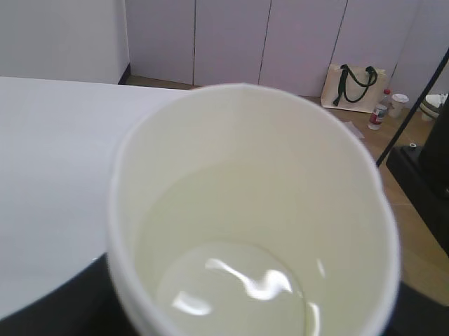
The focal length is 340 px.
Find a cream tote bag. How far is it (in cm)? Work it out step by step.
Position in the image: (354, 88)
Opposite edges: (325, 83), (382, 91)
Apparent size = √((382 - 325)² + (91 - 83)²) = 58 px
Actual size ≈ 35.8 cm
Depth = focal length · actual size / apparent size = 340 · 35.8 / 58 = 209.9 cm
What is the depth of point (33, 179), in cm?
31.2
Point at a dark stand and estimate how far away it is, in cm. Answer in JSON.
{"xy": [424, 168], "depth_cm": 30.8}
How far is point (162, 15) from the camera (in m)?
1.883
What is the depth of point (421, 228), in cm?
136.7
